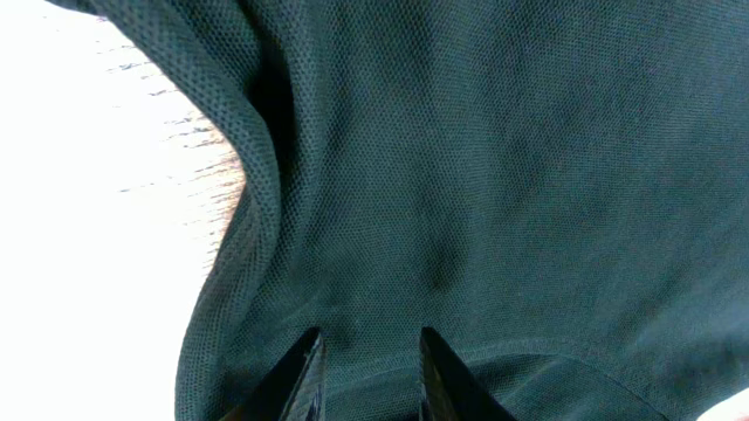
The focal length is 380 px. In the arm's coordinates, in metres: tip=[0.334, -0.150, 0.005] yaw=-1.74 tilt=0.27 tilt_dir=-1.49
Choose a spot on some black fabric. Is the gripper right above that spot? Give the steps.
Black fabric: pixel (493, 145)
Where the gripper would land: (358, 309)
Error right in the image ≈ 0.037 m
Error up in the image ≈ 0.046 m
Image right, in the arm's axes = (cos(yaw), sin(yaw)) = (cos(-1.74), sin(-1.74)) = (-0.168, -0.986)
Image up, in the arm's axes = (-sin(yaw), cos(yaw)) = (0.986, -0.168)
Move = error right × image right + error up × image up = 0.037 × (-0.168, -0.986) + 0.046 × (0.986, -0.168) = (0.039, -0.044) m
New position = tip + move = (0.334, -0.150) + (0.039, -0.044) = (0.373, -0.194) m
Distance to move = √(0.039² + (-0.044)²) = 0.059 m
Lined up (within 0.02 m)? 0.059 ≥ 0.02, so no
